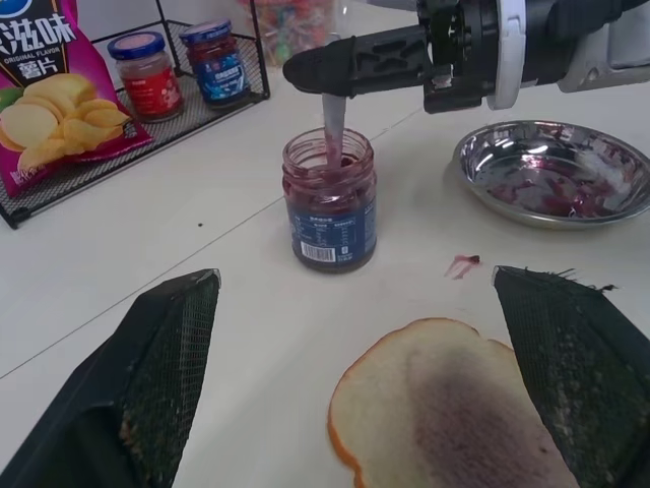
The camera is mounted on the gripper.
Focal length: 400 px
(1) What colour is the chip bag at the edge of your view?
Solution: Purple and magenta
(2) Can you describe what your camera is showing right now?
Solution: A robot arm holds a utensil in an open jar on a white table, with a slice of bread smeared with a dark spread in front, a stained metal bowl to the right, and a wire basket holding jars and a bag of chips at the upper left.
(3) How far does the camera sit from the spot at (110, 299)?
Solution: ~275 mm
(4) Farther one, the spot at (492, 216) or the spot at (508, 432)?
Solution: the spot at (492, 216)
(5) How far back from the lens is the jam at (331, 177)?
Solution: ~231 mm
(6) Less than 30 mm between the lens and the spot at (595, 384)? Write 1 for yes and 0 for no.
Solution: 0
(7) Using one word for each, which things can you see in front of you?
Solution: Bread, jars, bowl, basket, chips, table, gripper
